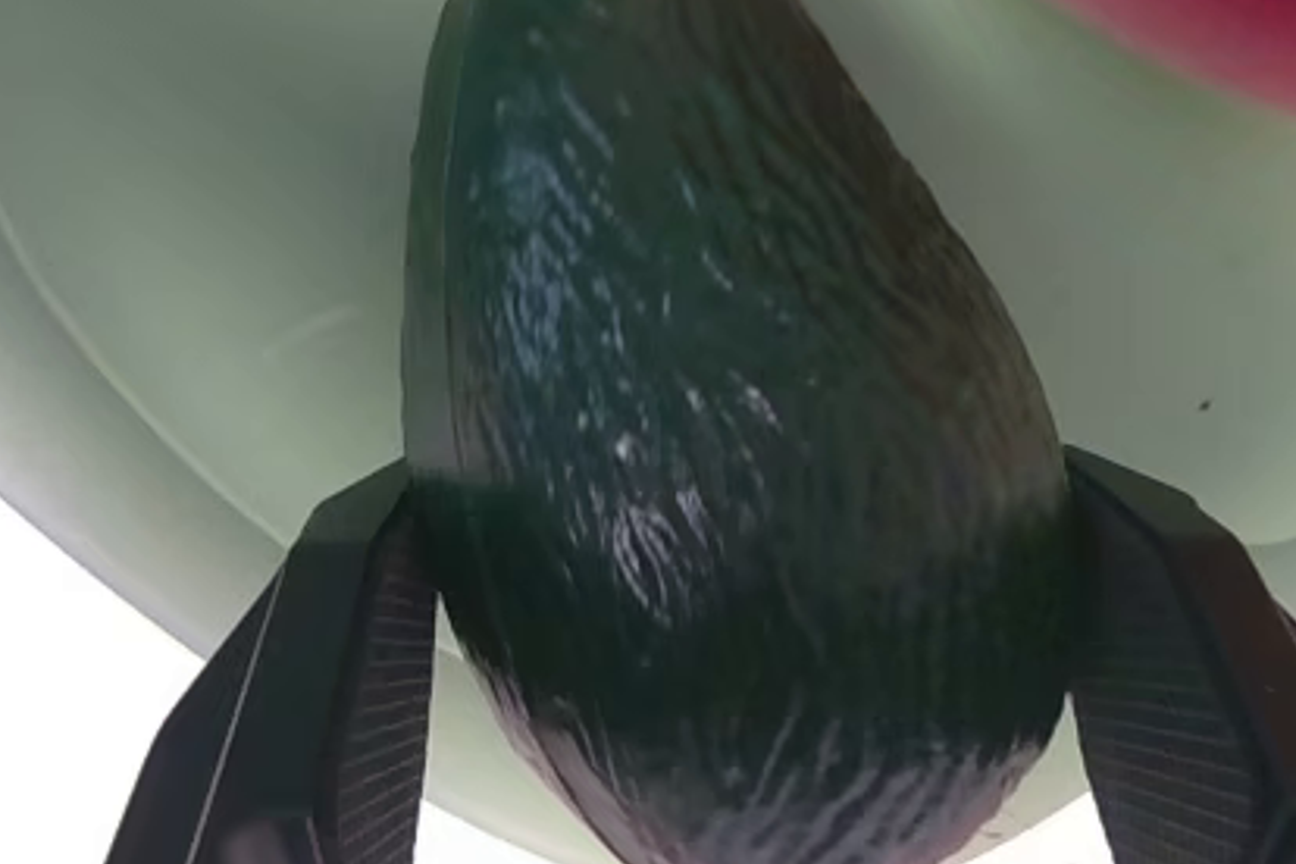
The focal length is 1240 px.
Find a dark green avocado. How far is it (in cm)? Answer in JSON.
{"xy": [696, 292], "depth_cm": 8.7}
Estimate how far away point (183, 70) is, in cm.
11.4
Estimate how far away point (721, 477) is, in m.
0.086
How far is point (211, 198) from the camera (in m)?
0.119
